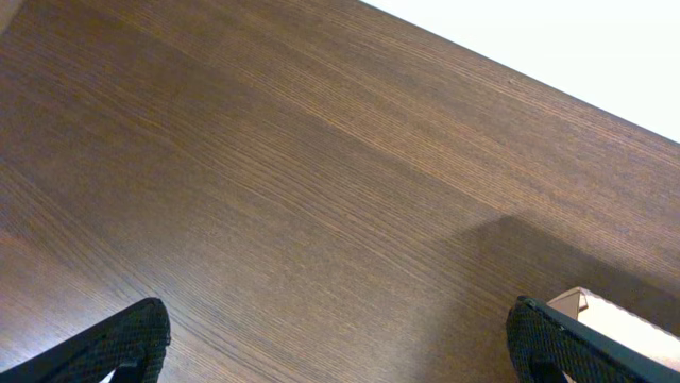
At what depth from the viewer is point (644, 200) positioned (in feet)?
1.175

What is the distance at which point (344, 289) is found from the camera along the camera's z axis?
14.27 inches

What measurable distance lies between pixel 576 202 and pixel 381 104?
0.761 feet

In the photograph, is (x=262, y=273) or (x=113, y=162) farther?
(x=113, y=162)

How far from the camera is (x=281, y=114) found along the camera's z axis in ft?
1.287

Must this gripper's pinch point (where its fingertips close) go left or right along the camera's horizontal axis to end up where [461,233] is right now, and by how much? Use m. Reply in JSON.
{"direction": "right", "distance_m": 0.128}

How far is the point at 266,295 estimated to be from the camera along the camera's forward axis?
36.6cm

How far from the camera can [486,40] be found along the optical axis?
1.262ft

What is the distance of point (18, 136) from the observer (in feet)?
1.336

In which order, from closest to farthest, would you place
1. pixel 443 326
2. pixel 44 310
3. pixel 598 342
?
pixel 598 342 < pixel 443 326 < pixel 44 310

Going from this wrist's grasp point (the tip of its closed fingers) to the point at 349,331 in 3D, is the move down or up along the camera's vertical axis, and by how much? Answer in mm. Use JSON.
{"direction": "down", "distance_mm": 110}

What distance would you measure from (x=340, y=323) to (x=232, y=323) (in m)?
0.115

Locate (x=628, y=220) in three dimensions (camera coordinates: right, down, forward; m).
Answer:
(0.300, 0.029, 0.356)

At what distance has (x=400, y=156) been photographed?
1.241 ft

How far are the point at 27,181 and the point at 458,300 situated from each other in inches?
19.92

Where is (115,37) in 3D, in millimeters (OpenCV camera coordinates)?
(-276, -189, 418)

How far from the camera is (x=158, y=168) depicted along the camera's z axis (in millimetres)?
392

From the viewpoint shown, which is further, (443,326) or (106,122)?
(106,122)

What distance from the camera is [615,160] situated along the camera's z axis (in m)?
0.365

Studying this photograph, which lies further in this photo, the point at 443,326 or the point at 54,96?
the point at 54,96

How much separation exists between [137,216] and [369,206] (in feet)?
0.853

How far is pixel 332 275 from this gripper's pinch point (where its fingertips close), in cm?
27.5

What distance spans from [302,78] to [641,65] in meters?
0.365

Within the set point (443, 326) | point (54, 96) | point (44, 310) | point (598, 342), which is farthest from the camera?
point (54, 96)

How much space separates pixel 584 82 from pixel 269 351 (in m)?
0.446

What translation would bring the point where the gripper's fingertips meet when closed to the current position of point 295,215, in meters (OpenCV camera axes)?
(-0.048, -0.009, 0.281)

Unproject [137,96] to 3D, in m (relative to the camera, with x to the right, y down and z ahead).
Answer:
(-0.241, -0.114, 0.406)
